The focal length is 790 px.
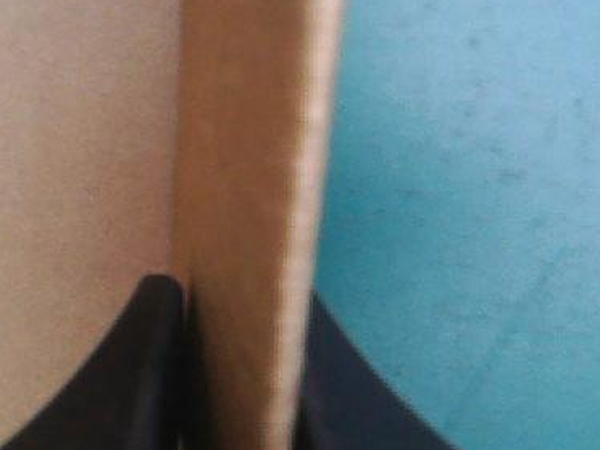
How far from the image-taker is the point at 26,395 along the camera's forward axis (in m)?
0.166

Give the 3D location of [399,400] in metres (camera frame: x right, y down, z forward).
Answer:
(0.010, 0.019, 0.090)

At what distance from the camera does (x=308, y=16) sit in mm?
68

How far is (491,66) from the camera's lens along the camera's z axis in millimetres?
166

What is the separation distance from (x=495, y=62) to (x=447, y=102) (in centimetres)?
1.2

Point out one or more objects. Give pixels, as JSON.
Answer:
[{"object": "box", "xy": [258, 50]}]

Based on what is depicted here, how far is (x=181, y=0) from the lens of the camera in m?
0.141

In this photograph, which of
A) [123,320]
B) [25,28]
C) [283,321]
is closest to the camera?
[283,321]

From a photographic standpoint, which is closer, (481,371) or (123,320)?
(123,320)

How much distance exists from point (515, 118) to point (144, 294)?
3.66 inches

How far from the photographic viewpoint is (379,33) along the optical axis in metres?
0.163

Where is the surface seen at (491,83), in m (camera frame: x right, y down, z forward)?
(0.039, -0.029, 0.166)

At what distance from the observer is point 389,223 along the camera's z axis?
0.173 m

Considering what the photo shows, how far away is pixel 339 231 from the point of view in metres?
0.174

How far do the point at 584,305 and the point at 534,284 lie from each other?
1.1 cm

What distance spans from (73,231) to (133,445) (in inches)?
3.42

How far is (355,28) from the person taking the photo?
0.163m

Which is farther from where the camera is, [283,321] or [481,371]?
[481,371]
